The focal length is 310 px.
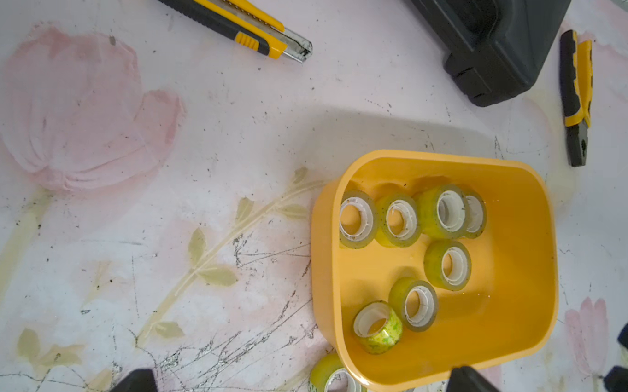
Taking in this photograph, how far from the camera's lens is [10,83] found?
0.638 ft

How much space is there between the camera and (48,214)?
0.195m

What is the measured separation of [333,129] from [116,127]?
0.568ft

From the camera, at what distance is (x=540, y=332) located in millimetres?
284

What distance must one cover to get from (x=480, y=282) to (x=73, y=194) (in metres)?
0.379

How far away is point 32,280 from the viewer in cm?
18.8

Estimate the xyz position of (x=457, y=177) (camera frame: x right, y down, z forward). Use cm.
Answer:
(14.1, -1.7, 31.3)

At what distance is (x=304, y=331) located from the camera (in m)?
0.257

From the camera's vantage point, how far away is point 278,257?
25.5 centimetres

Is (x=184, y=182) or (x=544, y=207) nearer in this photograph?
(x=184, y=182)

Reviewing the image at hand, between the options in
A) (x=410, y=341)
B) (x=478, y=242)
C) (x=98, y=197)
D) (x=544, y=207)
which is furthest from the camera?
(x=478, y=242)

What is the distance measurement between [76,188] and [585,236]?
1.900ft

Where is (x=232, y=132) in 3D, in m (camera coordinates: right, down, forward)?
(-0.066, -0.048, 0.250)

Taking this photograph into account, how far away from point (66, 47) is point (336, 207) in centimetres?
21.0

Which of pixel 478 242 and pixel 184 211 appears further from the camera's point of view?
pixel 478 242

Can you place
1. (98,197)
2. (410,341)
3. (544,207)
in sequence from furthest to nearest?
1. (544,207)
2. (410,341)
3. (98,197)

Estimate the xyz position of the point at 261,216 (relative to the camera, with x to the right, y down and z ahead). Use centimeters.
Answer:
(-4.3, 1.6, 25.2)

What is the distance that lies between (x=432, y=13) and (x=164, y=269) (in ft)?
1.051

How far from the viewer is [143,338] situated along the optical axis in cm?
20.9

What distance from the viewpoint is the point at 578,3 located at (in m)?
0.477

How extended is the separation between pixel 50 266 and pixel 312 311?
189 millimetres

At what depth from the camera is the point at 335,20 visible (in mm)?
301

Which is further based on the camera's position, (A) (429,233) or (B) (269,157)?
(A) (429,233)
